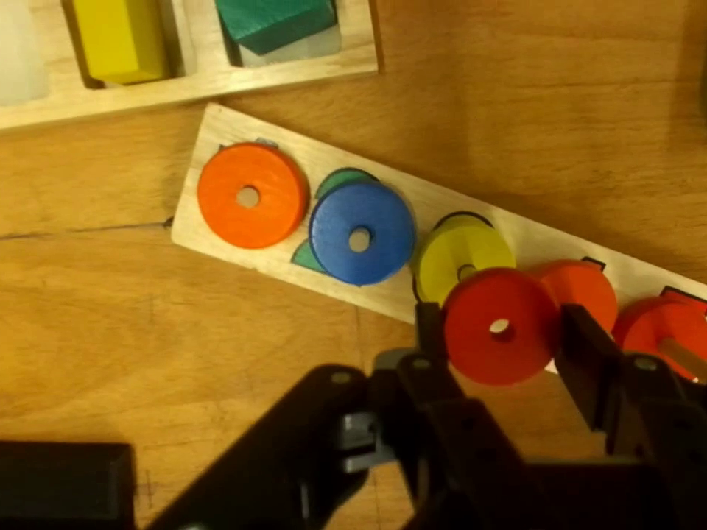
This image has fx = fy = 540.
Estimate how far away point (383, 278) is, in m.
0.20
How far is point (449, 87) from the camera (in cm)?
20.4
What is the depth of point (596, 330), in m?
0.15
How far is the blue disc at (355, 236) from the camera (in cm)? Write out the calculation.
Real span ~ 3.7 cm
Edges: (318, 261), (405, 204)
Apparent span = sqrt((405 - 318)**2 + (261 - 204)**2) = 104 px
Distance from the camera = focal length * real span / apparent span = 540 * 3.7 / 104 = 19.2 cm
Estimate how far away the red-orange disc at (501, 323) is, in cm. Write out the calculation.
Real span ~ 3.5 cm
Edges: (501, 268), (501, 385)
Apparent span = 385 - 268 = 117 px
Distance from the camera = focal length * real span / apparent span = 540 * 3.5 / 117 = 16.2 cm
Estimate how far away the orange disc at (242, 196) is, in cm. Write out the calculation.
Real span ~ 3.8 cm
Edges: (197, 196), (308, 196)
Apparent span = 308 - 197 = 111 px
Distance from the camera = focal length * real span / apparent span = 540 * 3.8 / 111 = 18.5 cm
